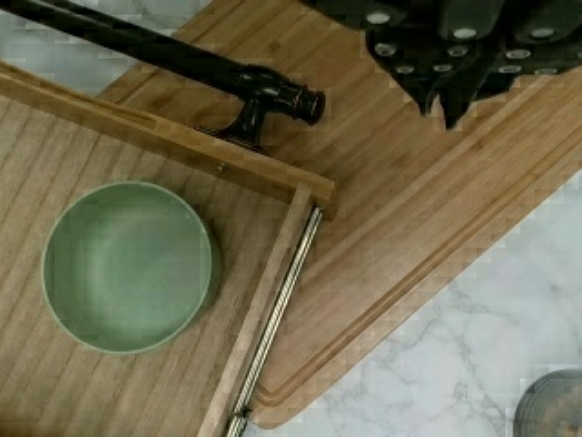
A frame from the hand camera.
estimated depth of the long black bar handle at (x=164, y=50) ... 0.388 m.
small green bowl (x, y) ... (x=128, y=264)
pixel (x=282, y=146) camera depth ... 0.448 m.
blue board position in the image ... Not in frame.
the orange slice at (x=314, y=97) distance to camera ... Not found.
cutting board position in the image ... (x=446, y=210)
